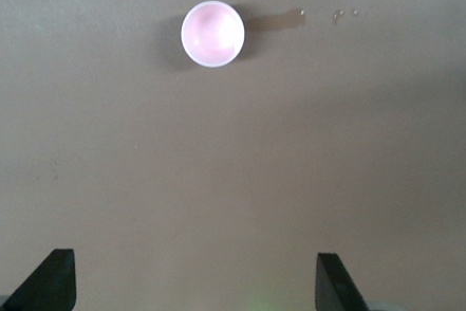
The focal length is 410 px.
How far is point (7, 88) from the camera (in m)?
0.600
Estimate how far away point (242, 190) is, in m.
0.641
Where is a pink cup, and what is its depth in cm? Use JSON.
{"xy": [212, 29], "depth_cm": 54.1}
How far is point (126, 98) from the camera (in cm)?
60.3
